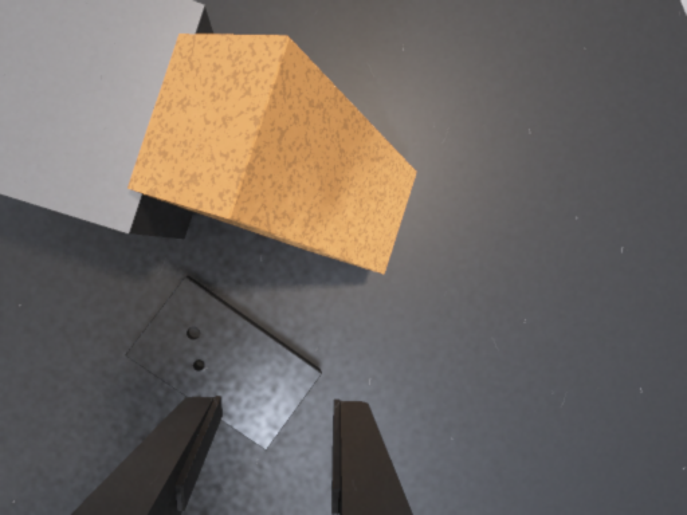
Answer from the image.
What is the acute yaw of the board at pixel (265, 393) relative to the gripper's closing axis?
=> 35 degrees
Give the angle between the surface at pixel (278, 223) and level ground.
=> 53 degrees
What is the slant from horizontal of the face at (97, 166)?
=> 0 degrees
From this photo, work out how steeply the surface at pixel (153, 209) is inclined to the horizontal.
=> 90 degrees
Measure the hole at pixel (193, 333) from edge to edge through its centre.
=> 0.7 centimetres
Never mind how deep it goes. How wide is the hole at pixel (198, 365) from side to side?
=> 0.6 centimetres
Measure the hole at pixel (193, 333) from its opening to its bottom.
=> 0.6 centimetres
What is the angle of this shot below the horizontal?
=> 82 degrees
